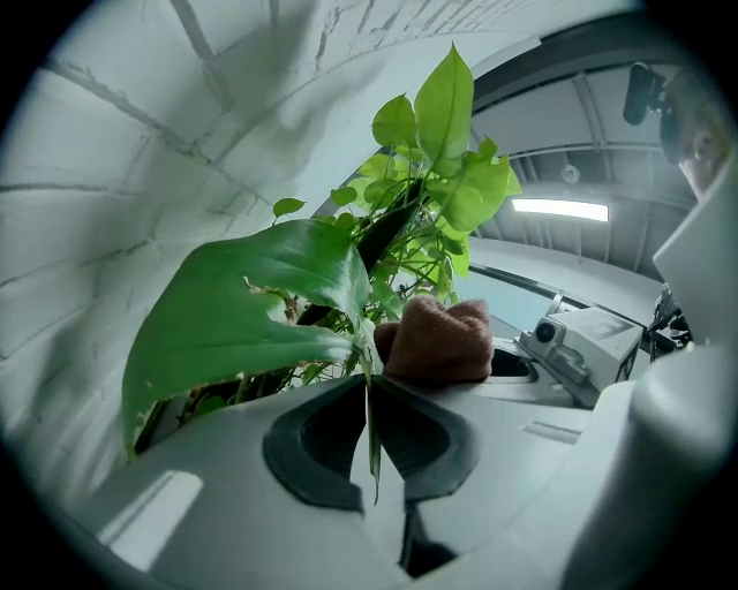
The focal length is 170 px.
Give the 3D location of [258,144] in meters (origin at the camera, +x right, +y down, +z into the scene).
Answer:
(-0.173, -0.233, 0.197)

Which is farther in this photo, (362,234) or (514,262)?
(514,262)

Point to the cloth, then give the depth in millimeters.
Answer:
[438, 340], 75 millimeters

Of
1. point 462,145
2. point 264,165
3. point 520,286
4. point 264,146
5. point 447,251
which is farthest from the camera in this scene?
point 520,286

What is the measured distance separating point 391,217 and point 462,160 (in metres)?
0.244

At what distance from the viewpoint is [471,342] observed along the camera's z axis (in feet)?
0.241

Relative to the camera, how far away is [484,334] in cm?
7.5

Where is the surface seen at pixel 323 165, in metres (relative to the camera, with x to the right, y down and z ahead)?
(-0.175, -0.494, 0.576)

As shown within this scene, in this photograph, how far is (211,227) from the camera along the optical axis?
0.263 metres

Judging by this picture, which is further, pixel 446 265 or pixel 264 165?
pixel 446 265

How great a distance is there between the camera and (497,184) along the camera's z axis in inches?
6.97

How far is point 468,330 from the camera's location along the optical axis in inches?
2.88

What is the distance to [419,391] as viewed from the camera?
0.081 m

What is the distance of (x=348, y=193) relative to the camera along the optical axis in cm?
48.9

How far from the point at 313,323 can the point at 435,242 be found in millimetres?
450

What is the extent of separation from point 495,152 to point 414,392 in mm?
262

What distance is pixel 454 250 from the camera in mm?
493

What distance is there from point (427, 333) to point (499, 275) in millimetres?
3199
